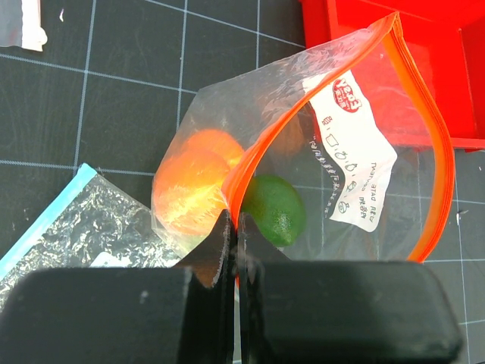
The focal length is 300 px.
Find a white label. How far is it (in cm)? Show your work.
Location: (104, 261)
Edge pixels: (95, 259), (129, 259)
Size in pixels = 129 - 95 = 34 px
Real size ~ 3.3 cm
Distance = focal length * real size / size in pixels = 300 * 3.3 / 34 = 29.1 cm
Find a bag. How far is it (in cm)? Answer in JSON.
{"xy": [341, 119], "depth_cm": 18.8}
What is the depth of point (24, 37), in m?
0.301
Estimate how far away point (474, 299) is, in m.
0.536
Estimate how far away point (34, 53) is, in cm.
30.5
